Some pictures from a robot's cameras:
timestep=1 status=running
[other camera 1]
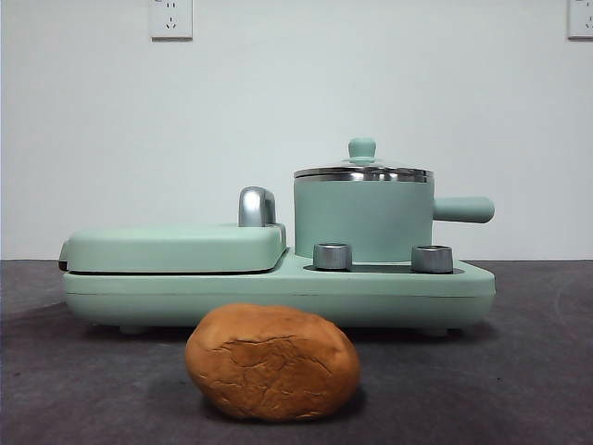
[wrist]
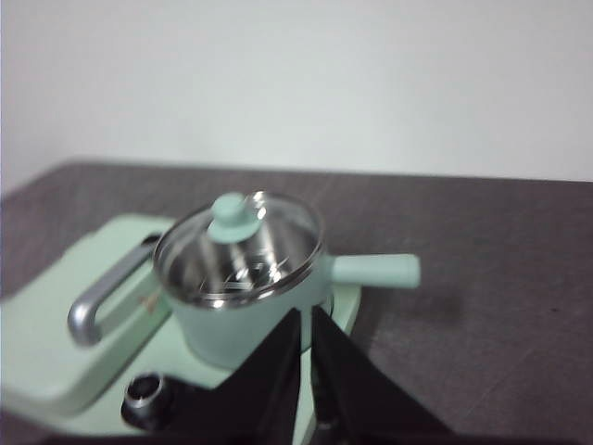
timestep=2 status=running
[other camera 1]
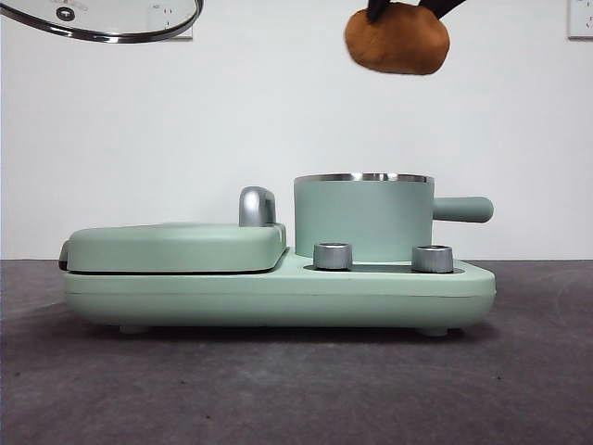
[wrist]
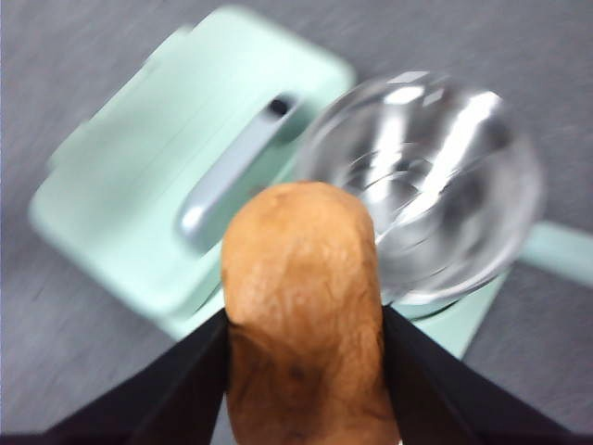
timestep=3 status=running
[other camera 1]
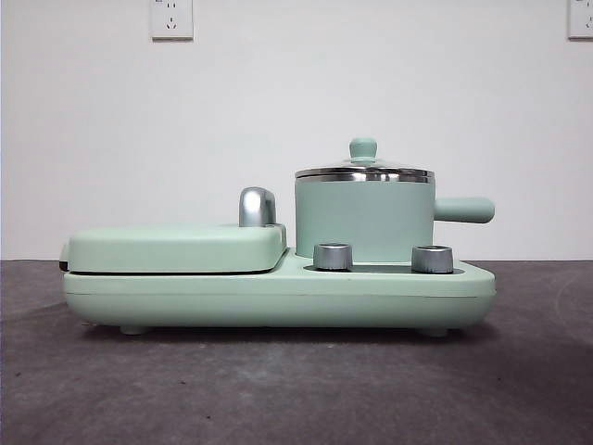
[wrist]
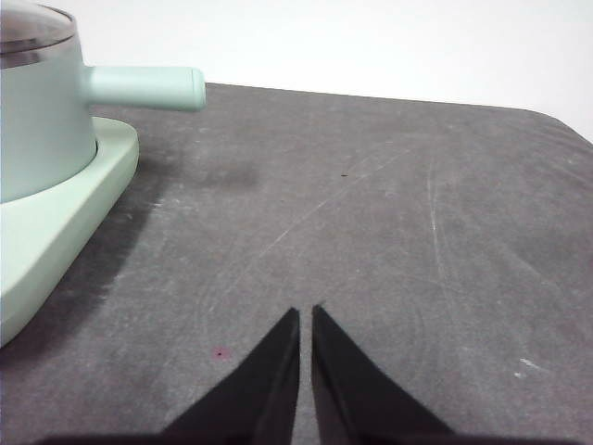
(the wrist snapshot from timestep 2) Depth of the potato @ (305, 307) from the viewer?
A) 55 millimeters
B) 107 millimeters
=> B) 107 millimeters
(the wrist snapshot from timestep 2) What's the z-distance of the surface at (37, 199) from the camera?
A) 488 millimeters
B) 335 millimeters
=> B) 335 millimeters
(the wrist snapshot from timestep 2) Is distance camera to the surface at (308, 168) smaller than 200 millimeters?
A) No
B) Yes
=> A) No
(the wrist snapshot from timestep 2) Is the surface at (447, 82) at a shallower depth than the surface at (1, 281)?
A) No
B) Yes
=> B) Yes
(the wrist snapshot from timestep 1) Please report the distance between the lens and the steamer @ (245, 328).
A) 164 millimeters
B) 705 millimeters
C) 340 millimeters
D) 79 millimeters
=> C) 340 millimeters
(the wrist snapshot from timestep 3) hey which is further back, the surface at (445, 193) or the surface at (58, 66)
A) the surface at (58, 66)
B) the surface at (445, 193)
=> B) the surface at (445, 193)
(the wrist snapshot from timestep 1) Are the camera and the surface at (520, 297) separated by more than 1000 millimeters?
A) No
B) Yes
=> A) No
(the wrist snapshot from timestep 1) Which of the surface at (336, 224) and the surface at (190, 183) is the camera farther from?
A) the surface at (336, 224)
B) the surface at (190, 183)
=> B) the surface at (190, 183)
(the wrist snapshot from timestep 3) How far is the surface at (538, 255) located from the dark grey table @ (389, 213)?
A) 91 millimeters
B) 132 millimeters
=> B) 132 millimeters
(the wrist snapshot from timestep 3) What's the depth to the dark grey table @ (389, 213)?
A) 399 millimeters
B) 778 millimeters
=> A) 399 millimeters
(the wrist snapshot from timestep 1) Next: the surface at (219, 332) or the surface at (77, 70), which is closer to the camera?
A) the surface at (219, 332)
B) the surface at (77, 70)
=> A) the surface at (219, 332)
